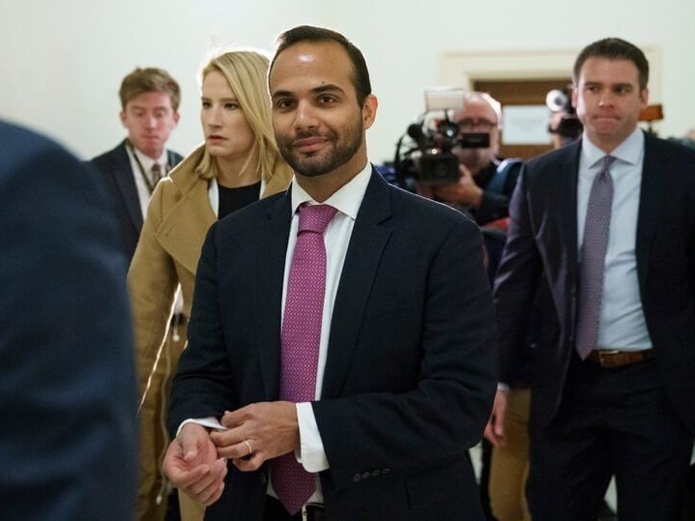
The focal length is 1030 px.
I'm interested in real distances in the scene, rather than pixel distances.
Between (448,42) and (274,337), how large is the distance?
5.49 metres

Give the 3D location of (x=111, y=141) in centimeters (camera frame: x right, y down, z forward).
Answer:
(-112, -56, 489)

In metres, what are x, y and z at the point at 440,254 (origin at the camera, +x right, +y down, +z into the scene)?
(0.15, -0.01, 1.71)

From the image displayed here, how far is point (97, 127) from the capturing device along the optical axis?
4723 millimetres

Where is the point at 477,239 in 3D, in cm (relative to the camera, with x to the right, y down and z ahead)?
(22, -4, 176)

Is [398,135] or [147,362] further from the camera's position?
[398,135]

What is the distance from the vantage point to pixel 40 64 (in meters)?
4.08

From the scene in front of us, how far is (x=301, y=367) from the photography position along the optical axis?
173 cm

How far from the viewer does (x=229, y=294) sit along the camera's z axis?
1801mm

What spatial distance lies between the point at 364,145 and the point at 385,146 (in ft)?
17.2

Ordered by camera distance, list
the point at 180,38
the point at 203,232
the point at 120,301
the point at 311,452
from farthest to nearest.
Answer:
1. the point at 180,38
2. the point at 203,232
3. the point at 311,452
4. the point at 120,301

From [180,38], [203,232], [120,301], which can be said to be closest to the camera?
[120,301]

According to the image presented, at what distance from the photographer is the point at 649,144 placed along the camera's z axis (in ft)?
9.15

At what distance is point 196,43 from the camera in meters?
5.66

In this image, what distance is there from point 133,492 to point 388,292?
103cm

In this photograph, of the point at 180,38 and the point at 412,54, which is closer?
the point at 180,38

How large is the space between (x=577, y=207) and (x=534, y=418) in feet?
2.00

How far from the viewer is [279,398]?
1.75 metres

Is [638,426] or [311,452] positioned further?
[638,426]

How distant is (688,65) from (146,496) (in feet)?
17.0

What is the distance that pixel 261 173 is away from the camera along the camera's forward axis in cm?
247

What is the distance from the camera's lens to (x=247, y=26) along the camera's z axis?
6031mm

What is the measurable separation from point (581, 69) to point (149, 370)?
1481mm
